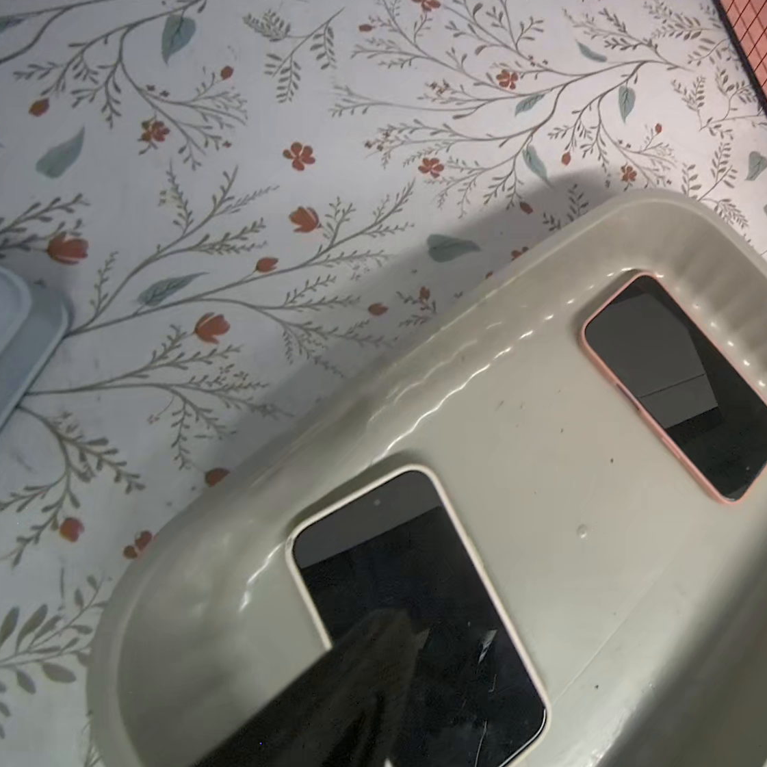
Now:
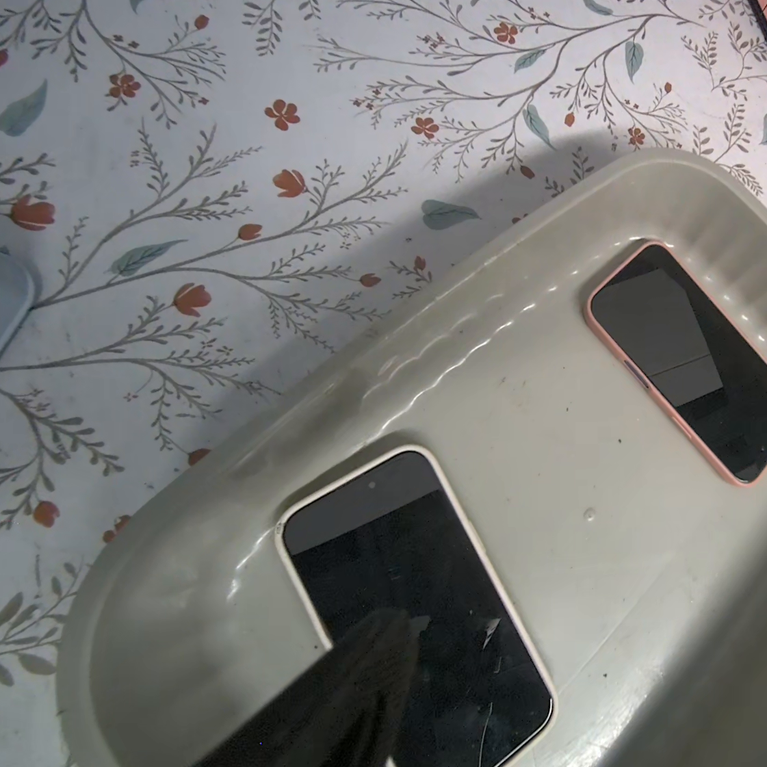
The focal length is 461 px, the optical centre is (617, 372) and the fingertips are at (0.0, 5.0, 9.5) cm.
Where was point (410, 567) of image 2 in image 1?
[412, 580]
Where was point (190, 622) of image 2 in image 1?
[204, 633]
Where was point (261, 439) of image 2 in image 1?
[277, 460]
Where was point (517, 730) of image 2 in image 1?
[512, 739]
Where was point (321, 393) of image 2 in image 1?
[333, 417]
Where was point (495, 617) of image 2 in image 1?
[491, 629]
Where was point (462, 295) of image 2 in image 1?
[464, 325]
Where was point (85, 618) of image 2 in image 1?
[114, 627]
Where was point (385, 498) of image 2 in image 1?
[389, 514]
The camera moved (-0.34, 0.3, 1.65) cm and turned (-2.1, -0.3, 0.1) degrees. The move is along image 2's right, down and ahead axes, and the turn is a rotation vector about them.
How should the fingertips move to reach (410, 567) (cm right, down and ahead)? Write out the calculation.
Match in image 1: (412, 580)
Lens distortion: small
With the camera's turn undone = (412, 580) rotated by (2.1, 0.3, -0.1) degrees = (418, 560)
Shift in x = 418 - 410 = 8 px, too small to triangulate
Depth by eye ~ 22.2 cm
Right of the camera ~ -10.0 cm
Down from the camera ~ 8.8 cm
Offset = (right, down, depth) - fingertips = (-10.0, 8.8, 22.2) - (0.0, 5.0, 9.5) = (-10.0, 3.8, 12.7) cm
If I closed now, would that point be between the fingertips? no
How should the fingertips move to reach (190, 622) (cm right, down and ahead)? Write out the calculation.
Match in image 1: (204, 633)
Lens distortion: small
With the camera's turn undone = (204, 633) rotated by (2.1, 0.3, -0.1) degrees = (217, 611)
Shift in x = 217 - 190 = 27 px
Pixels from centre = 217 - 617 = -400 px
Depth = (focal length * move right - pixels from centre * move ahead) / shift = (461 * (-0.34) - (-400) * 1.65) / 27 = (-156.74 - (-660)) / 27 = 503.26 / 27 = 18.6 cm
Right of the camera ~ -17.3 cm
Down from the camera ~ 9.5 cm
Offset = (right, down, depth) - fingertips = (-17.3, 9.5, 18.6) - (0.0, 5.0, 9.5) = (-17.3, 4.5, 9.1) cm
If I closed now, would that point be between the fingertips? no
